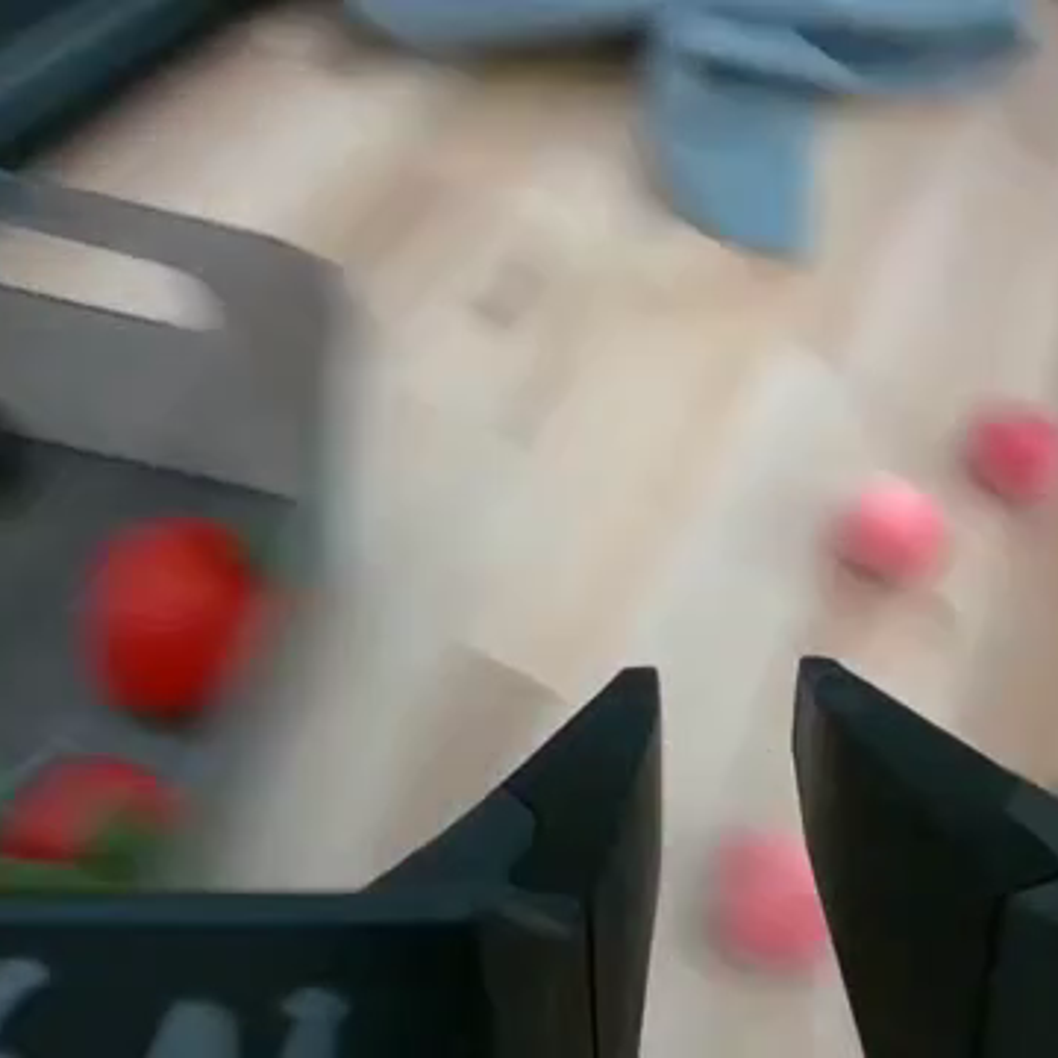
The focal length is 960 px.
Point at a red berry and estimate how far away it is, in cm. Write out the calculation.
Pixel: (171, 612)
Edges: (135, 713), (199, 520)
Size in the image = √((199 − 135)² + (713 − 520)²) = 203 px
True size ≈ 4.3 cm
Distance from the camera = focal length × true size / size in the image = 960 × 4.3 / 203 = 20.3 cm
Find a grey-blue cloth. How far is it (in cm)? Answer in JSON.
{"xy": [747, 57], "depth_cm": 34.9}
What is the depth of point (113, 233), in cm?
19.1
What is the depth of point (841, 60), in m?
0.386
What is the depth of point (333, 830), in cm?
21.2
